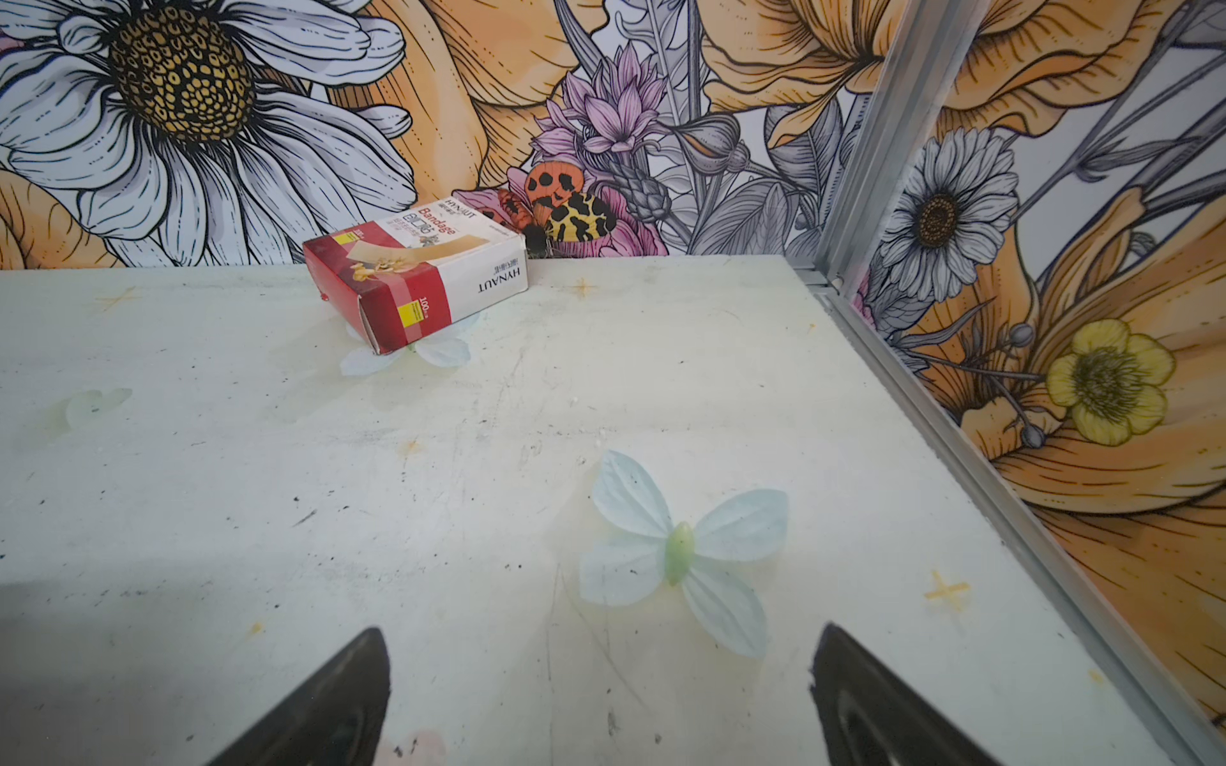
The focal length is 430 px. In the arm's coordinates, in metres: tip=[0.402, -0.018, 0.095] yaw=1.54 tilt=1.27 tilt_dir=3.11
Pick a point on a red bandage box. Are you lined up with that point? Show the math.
Red bandage box: at (406, 272)
Where the gripper would land if lowered straight down: (594, 741)
Offset right in the image ≈ -0.131 m
Offset up in the image ≈ 0.242 m
Image right, in the arm's axes = (cos(yaw), sin(yaw)) = (cos(1.54), sin(1.54)) = (0.031, 1.000)
Image up, in the arm's axes = (-sin(yaw), cos(yaw)) = (-1.000, 0.031)
Move = offset right * image right + offset up * image up = -0.131 * (0.031, 1.000) + 0.242 * (-1.000, 0.031) = (-0.246, -0.123) m
Target = tip + move = (0.402, -0.018) + (-0.246, -0.123) = (0.156, -0.141) m
Length of the move = sqrt((-0.246)^2 + (-0.123)^2) = 0.275 m
Lined up (within 0.02 m)? 0.275 >= 0.02, so no
